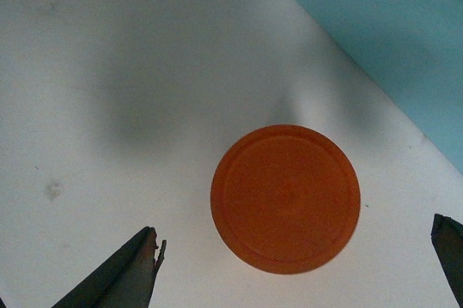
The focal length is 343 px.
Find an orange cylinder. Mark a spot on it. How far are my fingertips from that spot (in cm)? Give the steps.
Where the fingertips would meet: pixel (280, 229), depth ≈ 10.0 cm
Orange cylinder: pixel (286, 197), depth ≈ 10.3 cm
Forward = object depth - fingertip depth = 10.3 - 10.0 = 0.3 cm
Right of the fingertips ≈ 0.2 cm
Down from the fingertips ≈ -0.9 cm
Straight-line distance = sqrt(forward^2 + right^2 + down^2) = sqrt(0.3^2 + 0.2^2 + (-0.9)^2) = 1.0 cm
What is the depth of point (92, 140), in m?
0.186
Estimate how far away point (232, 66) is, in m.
0.203
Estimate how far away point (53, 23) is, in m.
0.201
